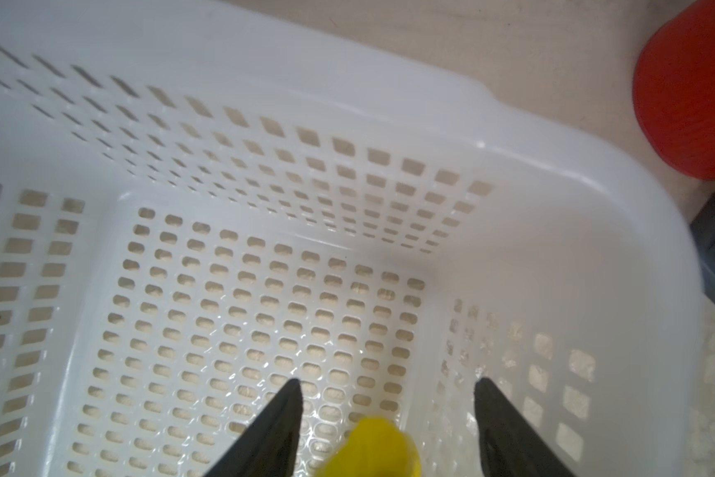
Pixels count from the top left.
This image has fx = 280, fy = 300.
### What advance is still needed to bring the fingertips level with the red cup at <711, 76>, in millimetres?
About 100 millimetres.

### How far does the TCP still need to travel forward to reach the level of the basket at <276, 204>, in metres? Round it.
Roughly 0.08 metres ahead of the tips.

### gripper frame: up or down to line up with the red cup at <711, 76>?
It's up.

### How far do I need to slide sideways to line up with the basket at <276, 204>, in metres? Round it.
Probably 0.06 metres left.

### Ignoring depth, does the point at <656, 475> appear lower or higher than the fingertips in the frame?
The point at <656, 475> is lower in the frame.

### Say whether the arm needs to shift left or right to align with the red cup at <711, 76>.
It's right for the red cup at <711, 76>.

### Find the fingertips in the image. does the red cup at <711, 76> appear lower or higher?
In the image, the red cup at <711, 76> appears higher than the fingertips.

